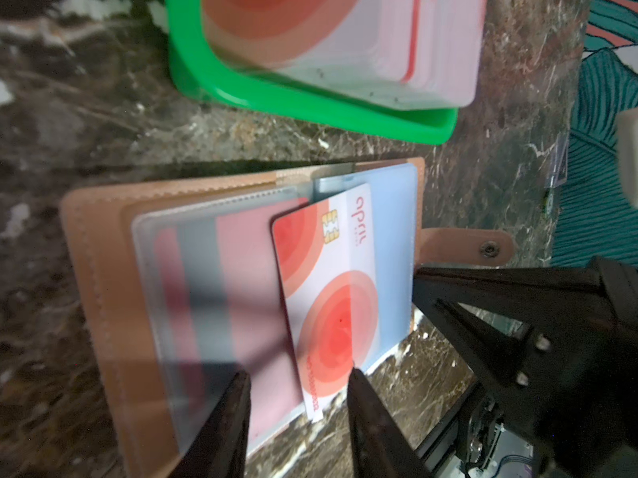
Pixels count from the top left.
**Question:** Which direction, right or left, gets the card seen at (328, 298) over to the open holder seen at (103, 269)?
**Answer:** left

**Question:** Is the open holder seen at (103, 269) at a smaller or larger distance from the camera than the card seen at (328, 298)? Say closer or farther.
**Answer:** closer

**Question:** Should the gripper go down or up in the frame to narrow its gap to the open holder seen at (103, 269)?
**Answer:** up

